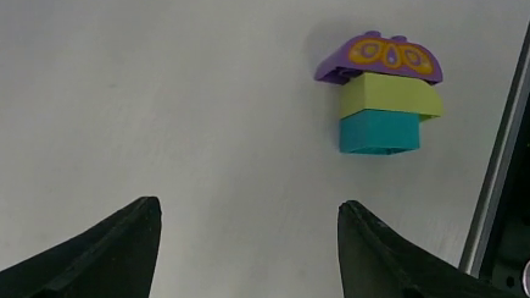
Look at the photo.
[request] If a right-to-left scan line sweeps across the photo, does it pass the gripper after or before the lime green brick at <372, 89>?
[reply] After.
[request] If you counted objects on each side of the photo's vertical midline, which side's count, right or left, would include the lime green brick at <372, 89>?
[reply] Right.
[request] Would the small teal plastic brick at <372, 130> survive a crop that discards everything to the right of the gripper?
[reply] No.
